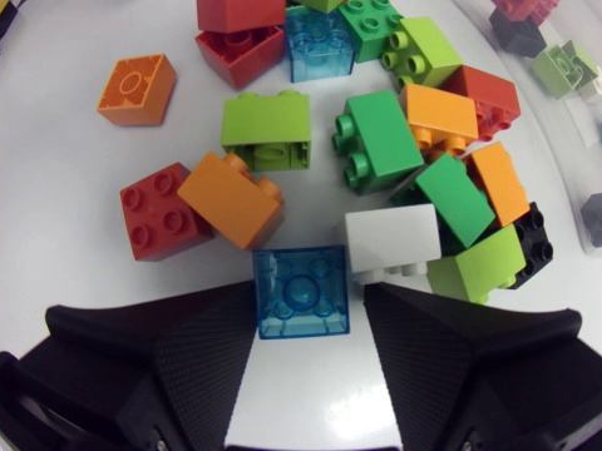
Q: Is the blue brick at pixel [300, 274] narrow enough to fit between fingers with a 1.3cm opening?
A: no
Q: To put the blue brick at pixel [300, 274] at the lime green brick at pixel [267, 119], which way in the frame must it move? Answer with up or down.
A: up
